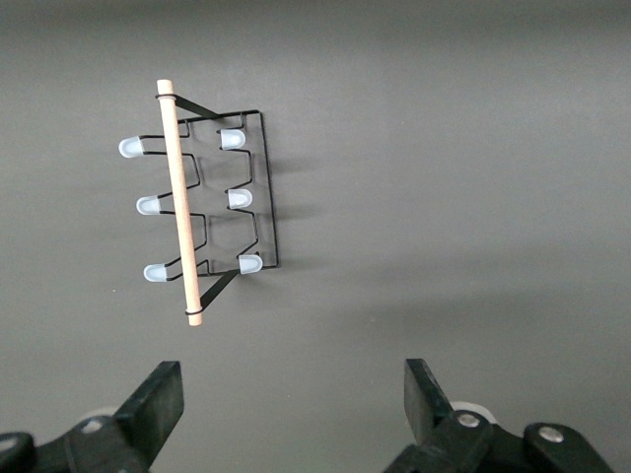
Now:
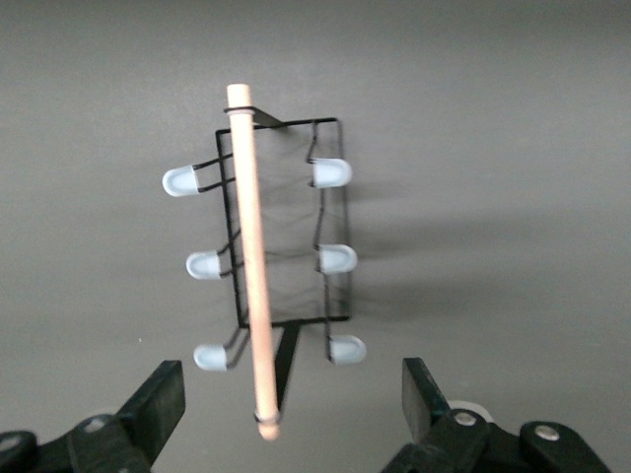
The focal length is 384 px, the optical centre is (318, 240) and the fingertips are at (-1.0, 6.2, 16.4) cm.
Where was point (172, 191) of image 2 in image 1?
[125, 154]
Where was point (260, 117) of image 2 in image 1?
[202, 111]
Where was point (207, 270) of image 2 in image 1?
[151, 208]
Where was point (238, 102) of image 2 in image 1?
[164, 91]
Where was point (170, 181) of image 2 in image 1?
[123, 147]
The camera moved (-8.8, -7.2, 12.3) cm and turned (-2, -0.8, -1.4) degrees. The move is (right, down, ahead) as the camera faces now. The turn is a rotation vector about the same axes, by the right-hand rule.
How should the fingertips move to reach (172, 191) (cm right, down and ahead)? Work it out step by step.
Same point in image 1: (125, 154)
Lens distortion: small
Corrected for the turn = (125, 154) rotated by (2, 0.8, 1.4) degrees = (132, 136)
Disparity in y = 136 - 191 = -55 px
Pixels from centre = 136 - 240 = -104 px
Depth = (focal length × move down - pixels from centre × move ahead) / disparity = (384 × (-7.2) - (-104) × 12.3) / (-55) = (-2764.8 - (-1279.2)) / (-55) = -1485.6 / (-55) = 27.0 cm
Right of the camera = (x - centre x) × depth / focal length = (172 - 318) × 27.0 / 384 = -10.3 cm
Down from the camera = (y - centre y) × depth / focal length = (191 - 240) × 27.0 / 384 = -3.4 cm
From the fingertips = (right, down, depth) - fingertips = (-10.3, -3.4, 27.0) - (-1.0, 6.2, 16.4) = (-9.3, -9.6, 10.6) cm
Between the fingers? no
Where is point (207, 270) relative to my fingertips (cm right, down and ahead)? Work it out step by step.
Same point in image 1: (151, 208)
Lens distortion: small
Corrected for the turn = (151, 208) rotated by (2, 0.8, 1.4) degrees = (158, 191)
Disparity in y = 191 - 270 = -79 px
Pixels from centre = 191 - 240 = -49 px
Depth = (focal length × move down - pixels from centre × move ahead) / disparity = (384 × (-7.2) - (-49) × 12.3) / (-79) = (-2764.8 - (-602.7)) / (-79) = -2162.1 / (-79) = 27.4 cm
Right of the camera = (x - centre x) × depth / focal length = (207 - 318) × 27.4 / 384 = -7.9 cm
Down from the camera = (y - centre y) × depth / focal length = (270 - 240) × 27.4 / 384 = 2.1 cm
From the fingertips = (right, down, depth) - fingertips = (-7.9, 2.1, 27.4) - (-1.0, 6.2, 16.4) = (-6.9, -4.1, 11.0) cm
Between the fingers? no
